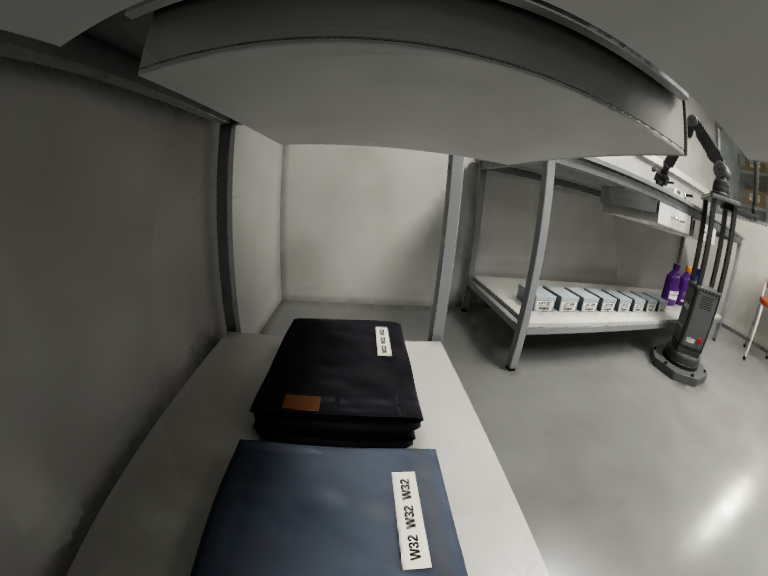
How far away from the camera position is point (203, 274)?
707 mm

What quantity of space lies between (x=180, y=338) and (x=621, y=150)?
854 mm

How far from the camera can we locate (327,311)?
150.9cm

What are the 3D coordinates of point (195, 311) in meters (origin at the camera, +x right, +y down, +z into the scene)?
(-0.493, 0.062, 0.668)

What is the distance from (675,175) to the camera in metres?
1.479

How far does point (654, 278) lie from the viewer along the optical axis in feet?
5.833

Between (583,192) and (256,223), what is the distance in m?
1.806

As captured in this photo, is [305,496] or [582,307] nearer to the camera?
[305,496]

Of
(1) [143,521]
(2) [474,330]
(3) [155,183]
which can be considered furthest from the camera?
(2) [474,330]

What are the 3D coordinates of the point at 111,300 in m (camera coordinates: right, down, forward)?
(-0.463, 0.021, 0.354)

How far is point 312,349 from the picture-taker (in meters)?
0.582

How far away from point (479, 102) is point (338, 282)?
1459 mm

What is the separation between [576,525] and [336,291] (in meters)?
1.483

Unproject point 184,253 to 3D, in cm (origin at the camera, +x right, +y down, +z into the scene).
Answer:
(-48.1, -8.3, 60.1)

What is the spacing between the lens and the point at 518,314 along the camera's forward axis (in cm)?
108.3

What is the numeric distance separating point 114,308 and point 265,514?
41.6 centimetres

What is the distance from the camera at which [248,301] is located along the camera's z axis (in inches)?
42.46

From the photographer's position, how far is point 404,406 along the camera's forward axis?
43.5cm

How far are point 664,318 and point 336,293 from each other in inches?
74.27

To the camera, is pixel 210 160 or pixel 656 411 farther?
pixel 656 411

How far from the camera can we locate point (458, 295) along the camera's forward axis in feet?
5.506

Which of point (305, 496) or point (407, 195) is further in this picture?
point (407, 195)

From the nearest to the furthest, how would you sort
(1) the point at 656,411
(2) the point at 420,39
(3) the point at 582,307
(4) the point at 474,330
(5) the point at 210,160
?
(2) the point at 420,39
(5) the point at 210,160
(1) the point at 656,411
(3) the point at 582,307
(4) the point at 474,330
